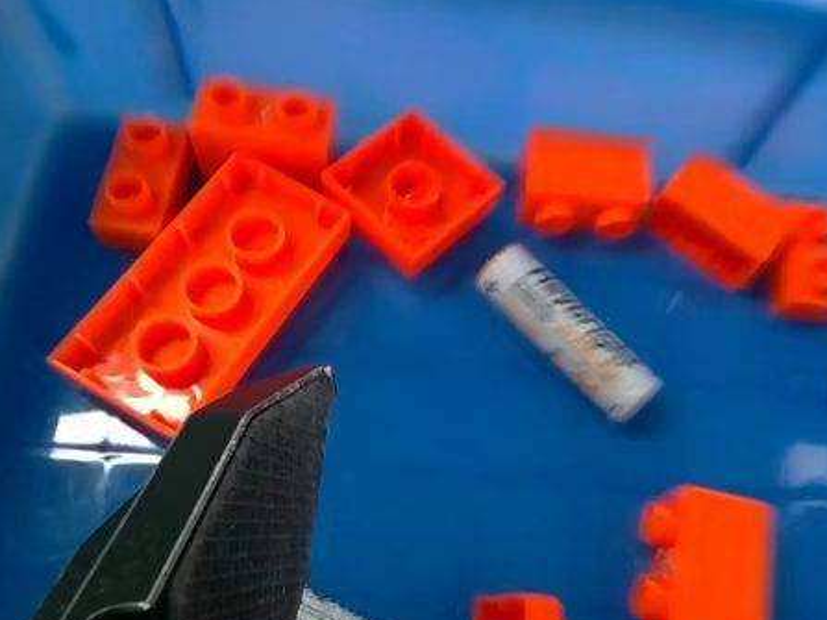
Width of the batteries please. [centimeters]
1.5
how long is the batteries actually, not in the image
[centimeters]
4.9
